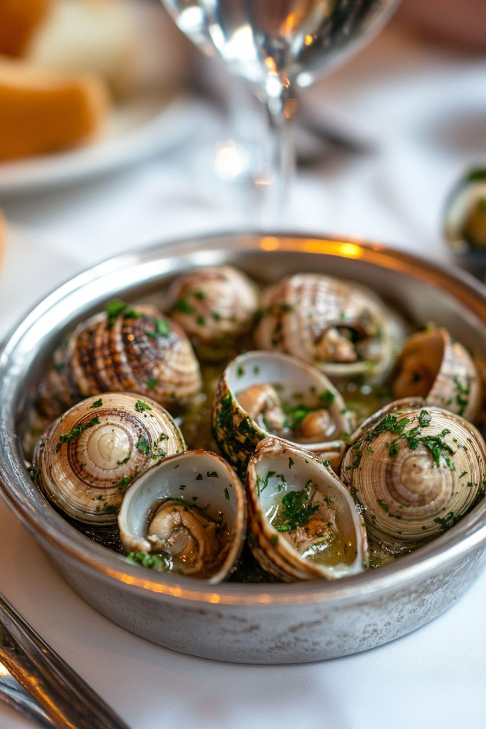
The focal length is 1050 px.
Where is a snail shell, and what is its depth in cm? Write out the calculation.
Location: (122, 359)
Edges: (50, 370), (192, 351)
Apparent size = √((192 − 50)² + (370 − 351)²) = 143 px
Physical size ≈ 4.1 cm
Distance from the camera = focal length × physical size / apparent size = 1050 × 4.1 / 143 = 30.1 cm
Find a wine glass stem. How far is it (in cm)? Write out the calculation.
Location: (280, 160)
Edges: (275, 228), (286, 89)
Apparent size = √((286 − 275)² + (228 − 89)²) = 139 px
Physical size ≈ 5.0 cm
Distance from the camera = focal length × physical size / apparent size = 1050 × 5.0 / 139 = 37.8 cm
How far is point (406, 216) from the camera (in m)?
0.431
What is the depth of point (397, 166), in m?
0.449
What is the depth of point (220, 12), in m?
0.328
